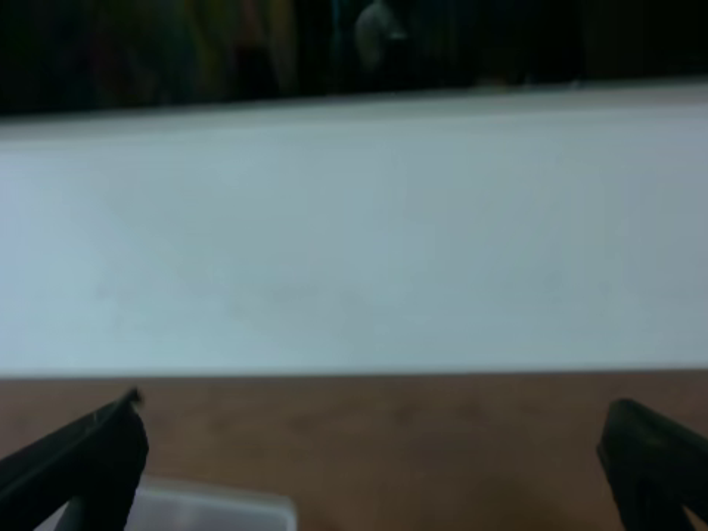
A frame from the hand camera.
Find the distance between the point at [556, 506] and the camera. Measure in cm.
48.7 centimetres.
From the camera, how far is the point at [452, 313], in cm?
65.3 centimetres.
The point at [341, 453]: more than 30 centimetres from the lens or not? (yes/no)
Yes.
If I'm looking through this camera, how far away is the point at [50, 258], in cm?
65.7 centimetres.
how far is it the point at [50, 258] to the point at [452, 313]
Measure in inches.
21.7 inches.
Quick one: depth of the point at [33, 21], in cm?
57.5 centimetres.
